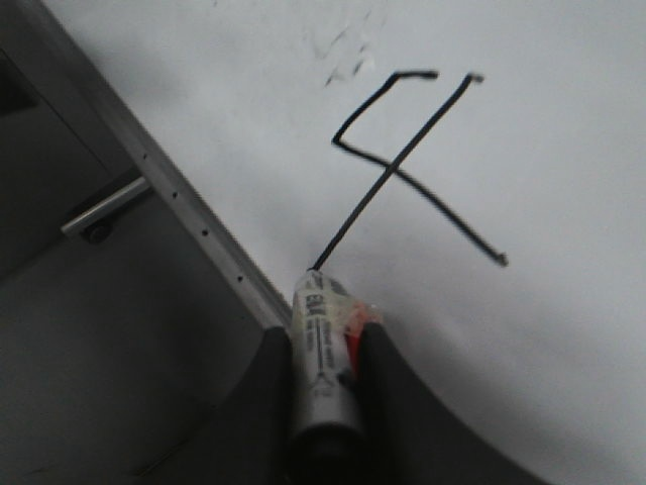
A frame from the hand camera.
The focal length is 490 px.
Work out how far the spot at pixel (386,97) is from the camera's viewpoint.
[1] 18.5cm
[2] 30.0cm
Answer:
1
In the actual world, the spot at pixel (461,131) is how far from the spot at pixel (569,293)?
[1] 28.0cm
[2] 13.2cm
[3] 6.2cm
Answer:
3
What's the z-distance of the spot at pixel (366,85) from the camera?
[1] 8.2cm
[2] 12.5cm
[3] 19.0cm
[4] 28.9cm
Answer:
3
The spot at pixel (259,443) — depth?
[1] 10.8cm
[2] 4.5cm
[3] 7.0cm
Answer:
3
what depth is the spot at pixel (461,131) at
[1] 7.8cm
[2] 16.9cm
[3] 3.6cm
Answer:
2
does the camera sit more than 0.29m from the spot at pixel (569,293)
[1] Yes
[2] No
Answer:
2
